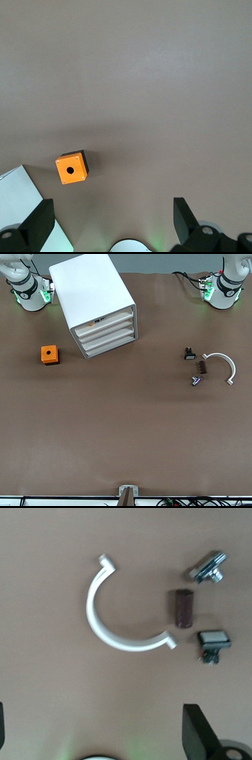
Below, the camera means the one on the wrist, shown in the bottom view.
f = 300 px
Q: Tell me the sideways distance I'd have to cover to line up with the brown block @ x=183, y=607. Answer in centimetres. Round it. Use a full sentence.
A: The off-center distance of the brown block @ x=183, y=607 from the gripper centerline is 12 cm right.
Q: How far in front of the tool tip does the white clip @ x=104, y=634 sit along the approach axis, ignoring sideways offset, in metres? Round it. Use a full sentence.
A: Along the gripper's pointing direction, the white clip @ x=104, y=634 lies ahead of the fingertips by 0.35 m.
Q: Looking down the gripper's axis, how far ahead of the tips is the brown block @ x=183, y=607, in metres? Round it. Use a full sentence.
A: Projected onto the approach axis, the distance from the fingertips to the brown block @ x=183, y=607 comes to 0.33 m.
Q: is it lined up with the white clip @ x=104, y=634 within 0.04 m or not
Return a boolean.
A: True
